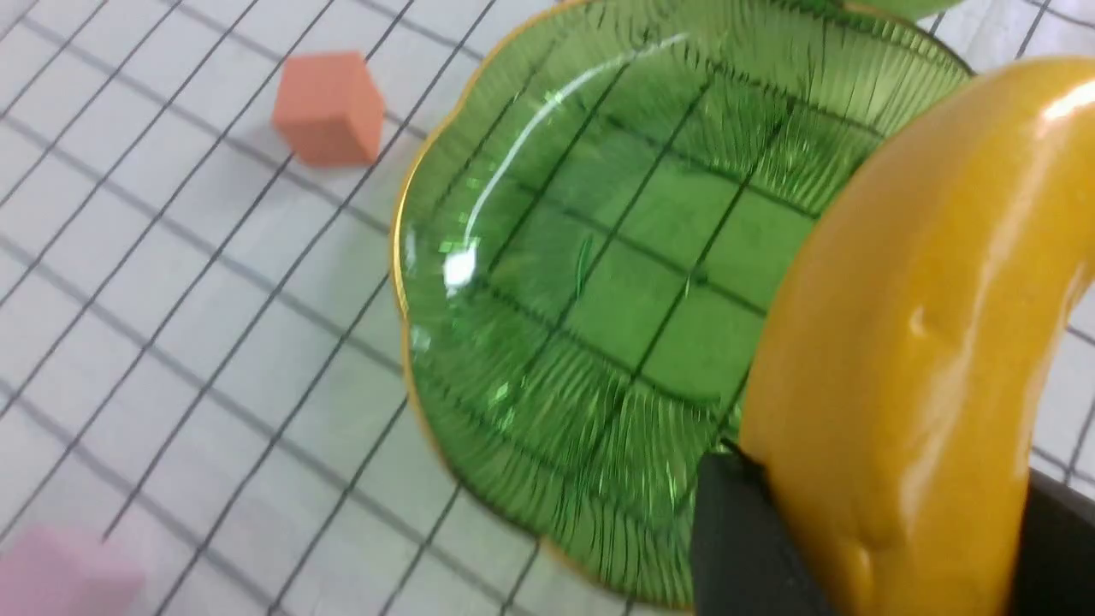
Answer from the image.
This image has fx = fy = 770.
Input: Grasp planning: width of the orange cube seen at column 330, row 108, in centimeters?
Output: I'd estimate 5.1 cm.
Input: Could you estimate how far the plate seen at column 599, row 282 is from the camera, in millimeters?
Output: That's 328 mm.
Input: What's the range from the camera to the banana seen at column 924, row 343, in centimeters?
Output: I'd estimate 9.3 cm.
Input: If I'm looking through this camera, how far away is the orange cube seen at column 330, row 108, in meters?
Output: Roughly 0.336 m.
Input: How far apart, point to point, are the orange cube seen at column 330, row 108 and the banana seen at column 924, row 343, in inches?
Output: Around 11.7 in, point to point.
